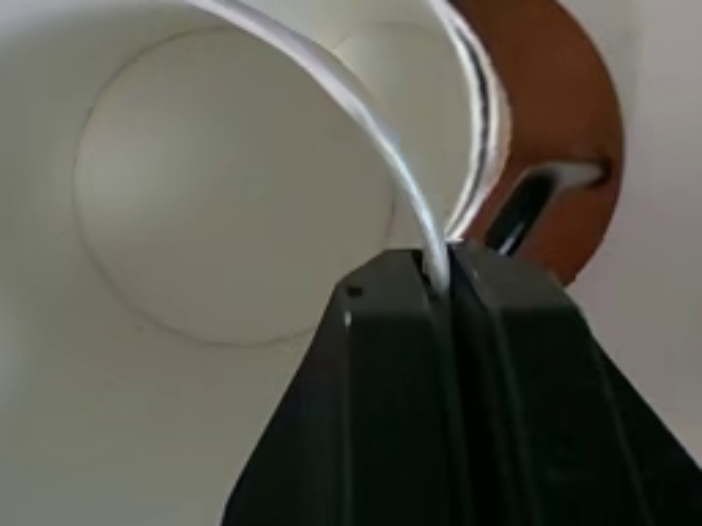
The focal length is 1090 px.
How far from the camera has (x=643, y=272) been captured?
284 mm

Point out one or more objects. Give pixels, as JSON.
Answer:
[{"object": "raised cup", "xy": [12, 412]}]

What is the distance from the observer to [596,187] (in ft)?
0.939

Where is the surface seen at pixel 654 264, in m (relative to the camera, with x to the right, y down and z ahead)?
(0.078, 0.000, 0.283)

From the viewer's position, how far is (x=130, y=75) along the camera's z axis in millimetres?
171

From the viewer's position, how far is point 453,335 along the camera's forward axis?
0.081 metres

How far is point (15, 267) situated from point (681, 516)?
0.115 m

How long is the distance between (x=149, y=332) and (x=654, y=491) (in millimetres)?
121

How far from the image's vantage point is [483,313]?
77 mm

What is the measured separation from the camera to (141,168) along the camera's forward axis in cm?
17.3

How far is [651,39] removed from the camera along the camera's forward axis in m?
0.278

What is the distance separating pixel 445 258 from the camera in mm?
90

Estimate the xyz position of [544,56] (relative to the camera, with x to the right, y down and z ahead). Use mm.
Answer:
(51, -55, 285)
